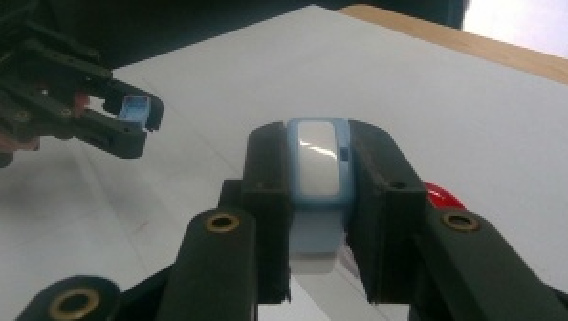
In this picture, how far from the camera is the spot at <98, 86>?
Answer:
Roughly 27.5 centimeters
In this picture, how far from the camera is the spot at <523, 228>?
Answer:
Roughly 25.9 centimeters
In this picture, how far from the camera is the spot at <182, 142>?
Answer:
Roughly 37.2 centimeters
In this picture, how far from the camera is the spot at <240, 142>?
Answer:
Roughly 36.3 centimeters
